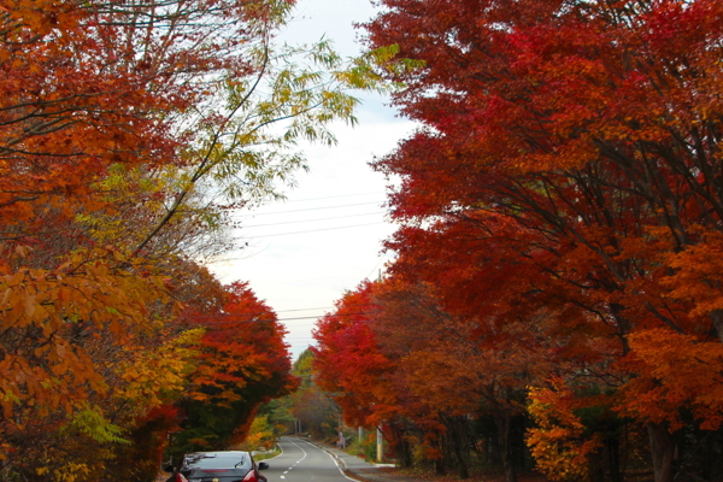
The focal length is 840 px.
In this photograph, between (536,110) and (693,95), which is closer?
(693,95)

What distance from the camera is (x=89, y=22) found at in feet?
20.3

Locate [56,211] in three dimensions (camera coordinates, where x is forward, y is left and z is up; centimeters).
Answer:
(929, 336, 32)

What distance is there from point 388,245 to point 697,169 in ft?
18.1

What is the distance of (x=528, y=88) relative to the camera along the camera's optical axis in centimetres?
1171

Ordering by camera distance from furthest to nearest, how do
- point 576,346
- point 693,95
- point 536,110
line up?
point 576,346
point 536,110
point 693,95

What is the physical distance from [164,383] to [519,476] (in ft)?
56.2

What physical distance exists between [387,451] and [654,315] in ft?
131

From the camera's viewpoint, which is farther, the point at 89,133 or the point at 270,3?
the point at 270,3

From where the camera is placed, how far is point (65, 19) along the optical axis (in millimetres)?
4845

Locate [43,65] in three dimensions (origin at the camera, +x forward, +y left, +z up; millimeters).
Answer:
(6049, 2263, 1247)

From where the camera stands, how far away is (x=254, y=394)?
41.3m

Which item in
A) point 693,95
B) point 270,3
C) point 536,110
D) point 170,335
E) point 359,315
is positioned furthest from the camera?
point 359,315

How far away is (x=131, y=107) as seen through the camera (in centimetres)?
592

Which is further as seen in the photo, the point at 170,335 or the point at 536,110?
the point at 170,335

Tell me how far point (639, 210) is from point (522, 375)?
11290mm

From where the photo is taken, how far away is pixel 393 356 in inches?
1303

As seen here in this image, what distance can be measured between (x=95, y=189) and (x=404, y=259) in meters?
8.31

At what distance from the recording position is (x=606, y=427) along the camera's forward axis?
22.5m

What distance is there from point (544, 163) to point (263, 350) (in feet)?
106

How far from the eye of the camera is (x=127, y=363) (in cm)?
1402

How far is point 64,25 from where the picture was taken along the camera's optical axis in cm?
483

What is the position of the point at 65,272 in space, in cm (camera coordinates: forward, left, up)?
(479, 168, -18)
